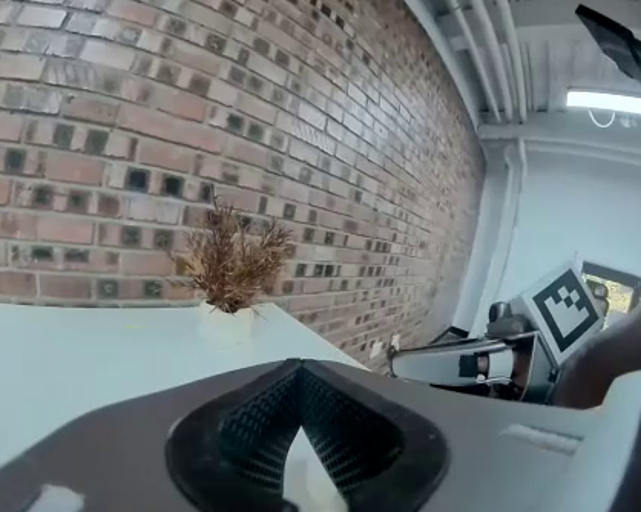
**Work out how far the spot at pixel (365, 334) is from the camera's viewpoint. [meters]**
1.188m

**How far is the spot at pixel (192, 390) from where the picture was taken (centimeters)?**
7.2cm

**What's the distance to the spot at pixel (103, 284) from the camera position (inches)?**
14.4in

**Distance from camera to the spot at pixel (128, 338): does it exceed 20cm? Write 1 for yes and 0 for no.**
1

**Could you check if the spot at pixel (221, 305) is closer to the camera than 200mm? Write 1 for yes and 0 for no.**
0

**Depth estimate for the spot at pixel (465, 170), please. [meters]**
1.921m

